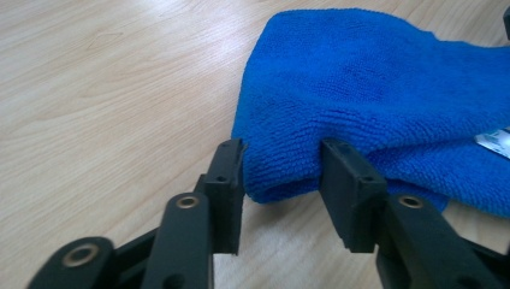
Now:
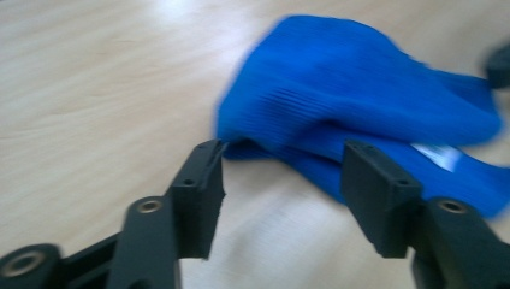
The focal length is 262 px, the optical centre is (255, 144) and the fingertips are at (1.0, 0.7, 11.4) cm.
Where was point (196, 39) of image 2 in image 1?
[192, 27]
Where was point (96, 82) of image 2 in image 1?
[84, 81]
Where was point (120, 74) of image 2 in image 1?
[110, 71]
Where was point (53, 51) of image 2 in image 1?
[33, 48]
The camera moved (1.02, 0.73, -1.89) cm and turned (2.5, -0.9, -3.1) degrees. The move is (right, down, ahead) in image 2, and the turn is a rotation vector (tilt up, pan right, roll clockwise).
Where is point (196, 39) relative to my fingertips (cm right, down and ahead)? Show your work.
In image 1: (192, 27)
Lens distortion: small
Corrected for the turn = (192, 27) rotated by (-2.5, 0.9, 3.1) degrees = (203, 38)
Parallax in x = 203 - 196 = 7 px, too small to triangulate
Estimated depth ≈ 24.7 cm
Right of the camera = (x - centre x) · depth / focal length = (196 - 255) · 24.7 / 262 = -5.6 cm
Down from the camera = (y - centre y) · depth / focal length = (39 - 144) · 24.7 / 262 = -9.9 cm
Offset = (right, down, depth) - fingertips = (-5.6, -9.9, 24.7) - (1.0, 0.7, 11.4) = (-6.6, -10.6, 13.3) cm
If I closed now, would that point be between the fingertips? no
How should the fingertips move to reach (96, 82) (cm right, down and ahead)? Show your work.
In image 1: (84, 81)
Lens distortion: small
Corrected for the turn = (84, 81) rotated by (-2.5, 0.9, 3.1) degrees = (95, 85)
Parallax in y = 85 - 82 = 3 px, too small to triangulate
Estimated depth ≈ 21.5 cm
Right of the camera ≈ -13.2 cm
Down from the camera ≈ -5.1 cm
Offset = (right, down, depth) - fingertips = (-13.2, -5.1, 21.5) - (1.0, 0.7, 11.4) = (-14.2, -5.8, 10.1) cm
If I closed now, would that point be between the fingertips? no
